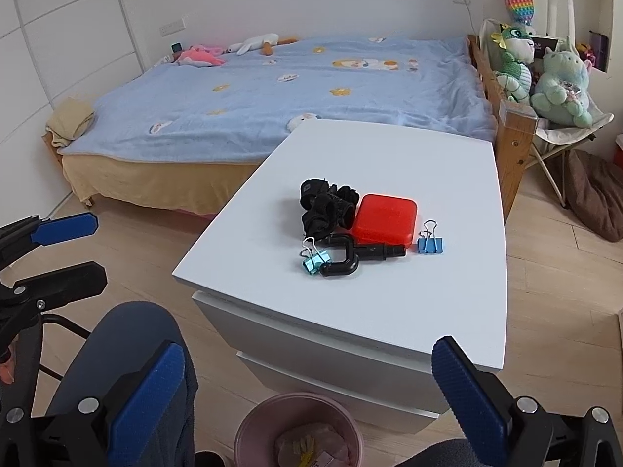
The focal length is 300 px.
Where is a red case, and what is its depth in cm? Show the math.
Pixel: (383, 219)
Edges: (355, 217), (414, 225)
Span in the image = √((414 − 355)² + (225 − 217)²) = 60 px
Physical span ≈ 6.1 cm
Distance from the camera = focal length × physical span ÷ span in the image = 300 × 6.1 ÷ 60 = 30.5 cm
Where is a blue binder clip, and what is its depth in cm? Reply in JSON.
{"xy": [430, 243], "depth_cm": 28.6}
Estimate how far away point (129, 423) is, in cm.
6.4
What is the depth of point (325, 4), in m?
1.191
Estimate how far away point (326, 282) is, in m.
0.285
